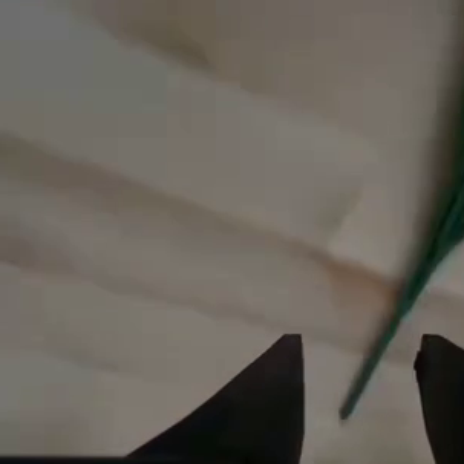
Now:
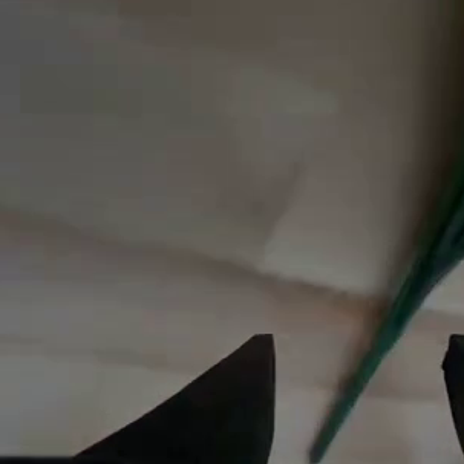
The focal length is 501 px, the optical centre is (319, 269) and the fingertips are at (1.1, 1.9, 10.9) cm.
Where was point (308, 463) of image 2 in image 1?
[339, 420]
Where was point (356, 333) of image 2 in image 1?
[381, 307]
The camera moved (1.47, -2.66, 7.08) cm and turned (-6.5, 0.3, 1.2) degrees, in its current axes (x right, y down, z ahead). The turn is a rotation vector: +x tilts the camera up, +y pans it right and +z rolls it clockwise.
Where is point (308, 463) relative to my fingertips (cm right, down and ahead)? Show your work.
Same point in image 1: (339, 420)
Lens distortion: small
With the camera's turn undone = (339, 420) rotated by (6.5, -0.3, -1.2) degrees = (338, 359)
Parallax in y = 359 - 463 = -104 px
Pixels from centre = 359 - 269 = 90 px
Depth = (focal length * move down - pixels from centre * move ahead) / parallax = (501 * (-2.66) - 90 * 7.08) / (-104) = (-1332.66 - 637.2) / (-104) = -1969.86 / (-104) = 18.9 cm
Right of the camera = (x - centre x) * depth / focal length = (308 - 319) * 18.9 / 501 = -0.4 cm
Down from the camera = (y - centre y) * depth / focal length = (463 - 269) * 18.9 / 501 = 7.3 cm
Offset = (right, down, depth) - fingertips = (-0.4, 7.3, 18.9) - (1.1, 1.9, 10.9) = (-1.5, 5.4, 8.0) cm
Would the fingertips close on that exact spot? no
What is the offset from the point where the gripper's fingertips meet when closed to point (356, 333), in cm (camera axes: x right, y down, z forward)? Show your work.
Same point in image 1: (381, 307)
Lens distortion: small
With the camera's turn undone = (381, 307) rotated by (6.5, -0.3, -1.2) degrees = (378, 249)
Parallax in y = 249 - 333 = -84 px
Pixels from centre = 249 - 269 = -20 px
Depth = (focal length * move down - pixels from centre * move ahead) / parallax = (501 * (-2.66) - (-20) * 7.08) / (-84) = (-1332.66 - (-141.6)) / (-84) = -1191.06 / (-84) = 14.2 cm
Right of the camera = (x - centre x) * depth / focal length = (356 - 319) * 14.2 / 501 = 1.0 cm
Down from the camera = (y - centre y) * depth / focal length = (333 - 269) * 14.2 / 501 = 1.8 cm
Offset = (right, down, depth) - fingertips = (1.0, 1.8, 14.2) - (1.1, 1.9, 10.9) = (-0.1, -0.1, 3.3) cm
Would the fingertips close on that exact spot? no
